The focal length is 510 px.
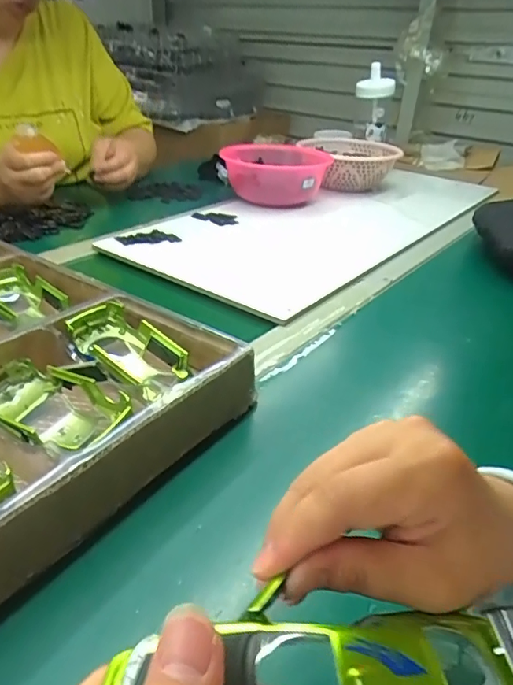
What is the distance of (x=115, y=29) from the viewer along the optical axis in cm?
141.2

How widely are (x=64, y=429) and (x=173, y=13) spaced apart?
6.080 feet

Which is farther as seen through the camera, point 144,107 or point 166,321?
point 144,107

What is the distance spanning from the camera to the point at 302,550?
0.537 feet

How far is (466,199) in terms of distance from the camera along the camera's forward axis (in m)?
1.178

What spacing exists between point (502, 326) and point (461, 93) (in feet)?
3.068

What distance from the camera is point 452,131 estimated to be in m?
1.356

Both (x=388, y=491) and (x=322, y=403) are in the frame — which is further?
(x=322, y=403)

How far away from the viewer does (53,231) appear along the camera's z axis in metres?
0.725

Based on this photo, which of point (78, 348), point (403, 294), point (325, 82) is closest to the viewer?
point (78, 348)

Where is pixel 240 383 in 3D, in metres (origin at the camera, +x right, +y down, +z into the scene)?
(-0.012, 0.031, 0.386)

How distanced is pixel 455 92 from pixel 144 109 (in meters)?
0.814

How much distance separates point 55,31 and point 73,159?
0.207 m

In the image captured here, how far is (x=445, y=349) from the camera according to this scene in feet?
2.265

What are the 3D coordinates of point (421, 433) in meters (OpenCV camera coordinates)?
(0.057, 0.032, 0.177)

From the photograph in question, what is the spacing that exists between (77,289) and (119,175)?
1.220ft

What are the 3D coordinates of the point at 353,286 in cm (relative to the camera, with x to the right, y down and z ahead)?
(11.7, -6.7, 60.9)

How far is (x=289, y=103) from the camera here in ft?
5.767

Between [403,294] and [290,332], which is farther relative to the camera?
[403,294]

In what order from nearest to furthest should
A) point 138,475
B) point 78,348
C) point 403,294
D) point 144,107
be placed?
1. point 138,475
2. point 78,348
3. point 403,294
4. point 144,107

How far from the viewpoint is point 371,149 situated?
3.441ft

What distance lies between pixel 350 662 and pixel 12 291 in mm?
482

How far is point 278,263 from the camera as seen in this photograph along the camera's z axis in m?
0.918
